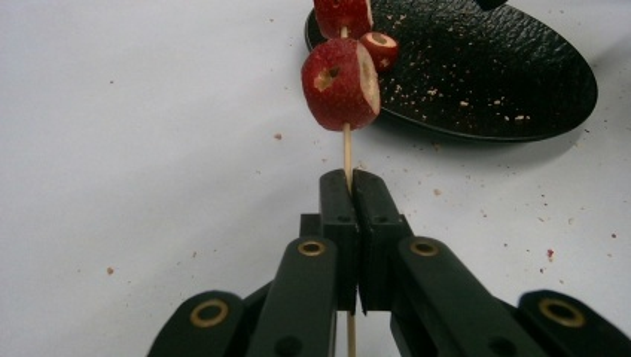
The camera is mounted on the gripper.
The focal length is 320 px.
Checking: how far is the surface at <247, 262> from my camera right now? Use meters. Approximately 0.145 m.
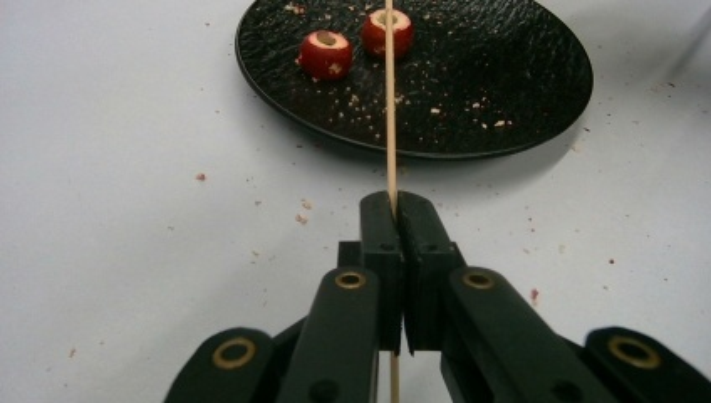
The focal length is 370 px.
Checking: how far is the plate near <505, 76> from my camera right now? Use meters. Approximately 0.219 m.
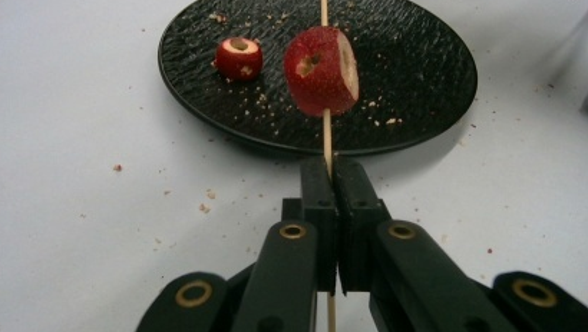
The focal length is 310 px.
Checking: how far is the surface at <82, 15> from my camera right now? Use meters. Approximately 0.262 m.
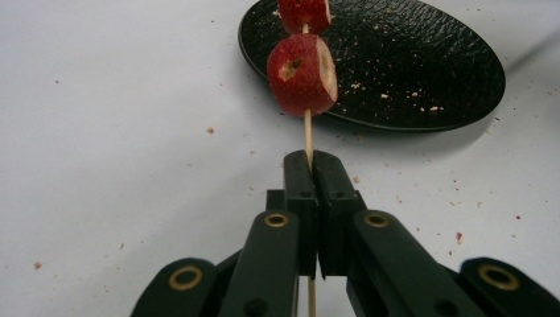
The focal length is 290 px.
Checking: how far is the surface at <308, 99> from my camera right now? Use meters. Approximately 0.092 m.
